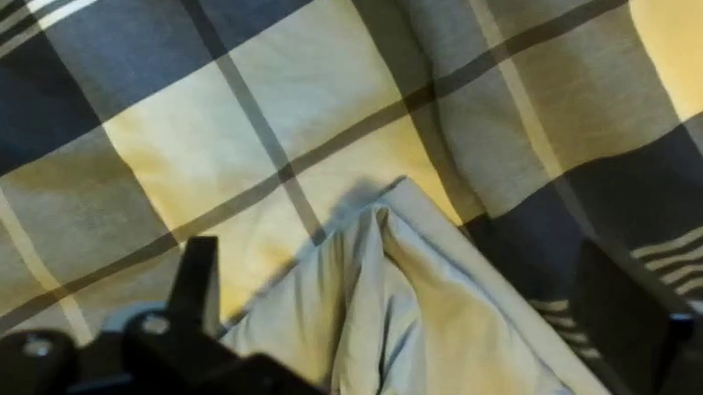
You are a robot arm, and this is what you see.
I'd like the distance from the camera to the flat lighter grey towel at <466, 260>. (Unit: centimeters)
Depth: 38.7 cm.
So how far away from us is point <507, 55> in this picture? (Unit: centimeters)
Estimated at 37.7 cm.
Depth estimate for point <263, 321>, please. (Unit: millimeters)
Roughly 375 mm.
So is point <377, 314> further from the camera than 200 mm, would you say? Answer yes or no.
yes
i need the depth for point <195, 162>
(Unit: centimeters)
Roughly 37.6 cm.
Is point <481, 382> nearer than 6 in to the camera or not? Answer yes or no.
no
